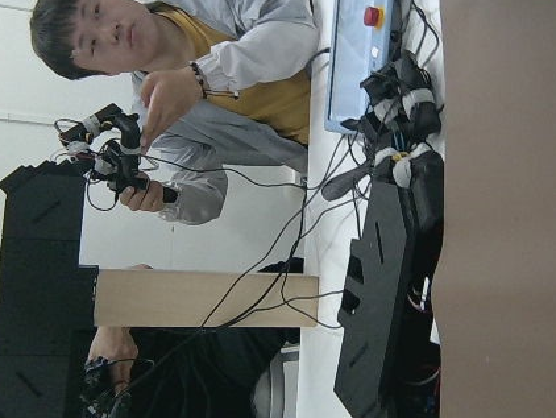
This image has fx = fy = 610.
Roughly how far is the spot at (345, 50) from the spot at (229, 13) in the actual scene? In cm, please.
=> Just about 36.7cm.
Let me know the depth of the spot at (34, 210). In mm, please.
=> Looks like 1030mm.
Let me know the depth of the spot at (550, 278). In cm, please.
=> It's about 43.1cm away.
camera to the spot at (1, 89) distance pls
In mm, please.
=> Depth: 2334mm.
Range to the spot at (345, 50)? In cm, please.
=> 103.2cm or so.
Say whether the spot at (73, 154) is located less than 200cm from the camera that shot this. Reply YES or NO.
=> YES
